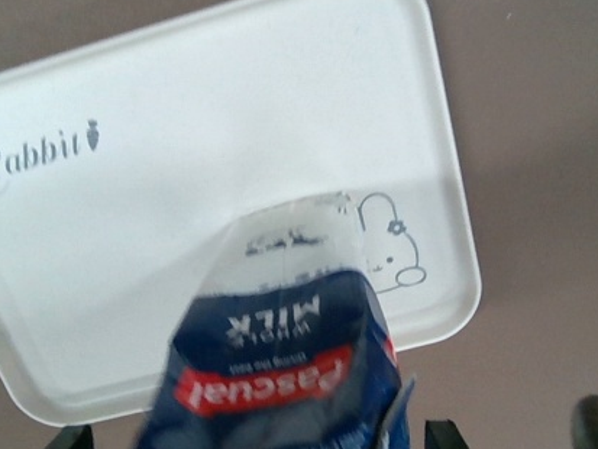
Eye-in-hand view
- What's the depth to the tray at (122, 254) (cm)?
- Approximately 33.5cm.
- In three-dimensional space, how far apart are the tray at (122, 254) and the surface at (280, 252) (cm)?
- Approximately 12.5cm.
- So how far away from us is the carton at (281, 371) in this picture (cm)?
- Approximately 18.0cm.
- Could you estimate how far the surface at (424, 194) is from the camera (cm)?
- Approximately 32.0cm.
- I want to know how far the surface at (84, 84) is from the camera. (in cm)
- Approximately 30.5cm.
- What's the depth of the surface at (38, 381) in this frame (cm)?
- Approximately 36.4cm.
- What is the distance between the camera and the surface at (409, 64) (cm)?
- Approximately 29.7cm.
- Depth to the surface at (251, 67), please. (in cm)
- Approximately 30.0cm.
